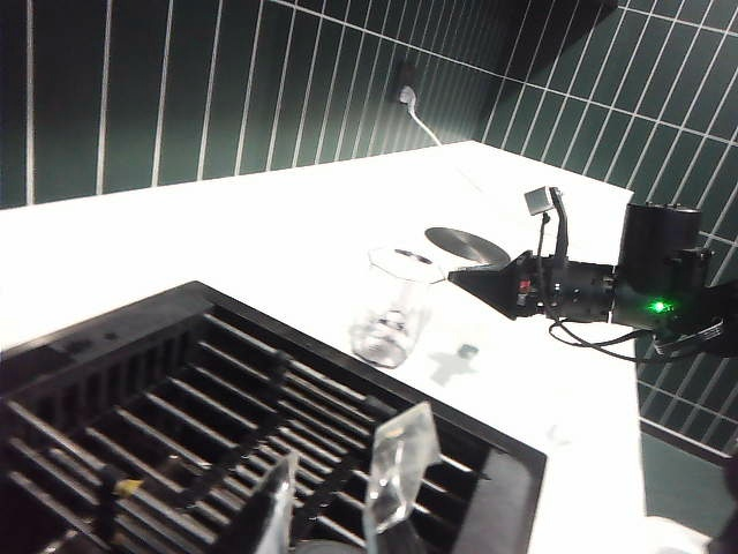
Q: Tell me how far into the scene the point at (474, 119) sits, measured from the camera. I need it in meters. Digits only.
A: 1.855
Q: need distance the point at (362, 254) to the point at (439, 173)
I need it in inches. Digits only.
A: 27.1
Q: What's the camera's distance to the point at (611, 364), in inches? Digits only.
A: 26.2
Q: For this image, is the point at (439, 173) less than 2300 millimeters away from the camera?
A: yes
